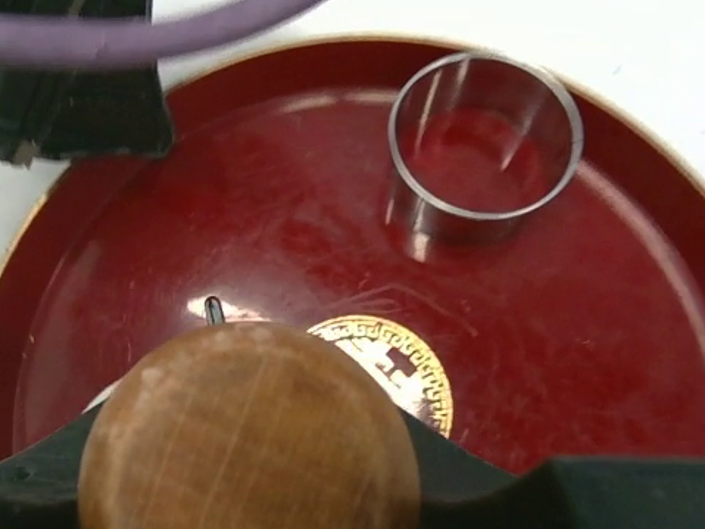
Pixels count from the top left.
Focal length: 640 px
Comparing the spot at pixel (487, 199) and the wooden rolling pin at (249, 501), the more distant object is the spot at pixel (487, 199).
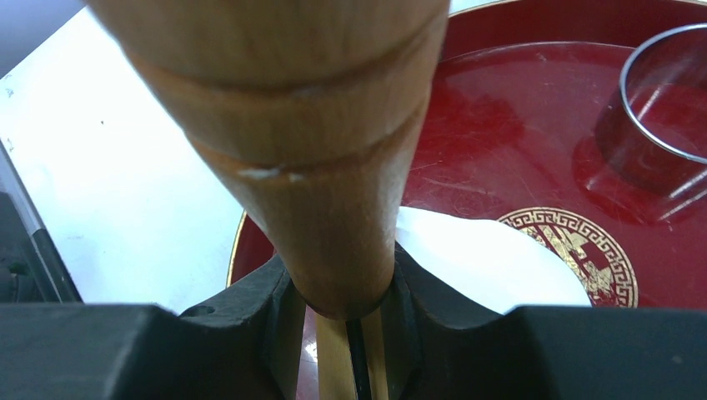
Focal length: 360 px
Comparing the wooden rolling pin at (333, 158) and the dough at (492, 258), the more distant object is the dough.
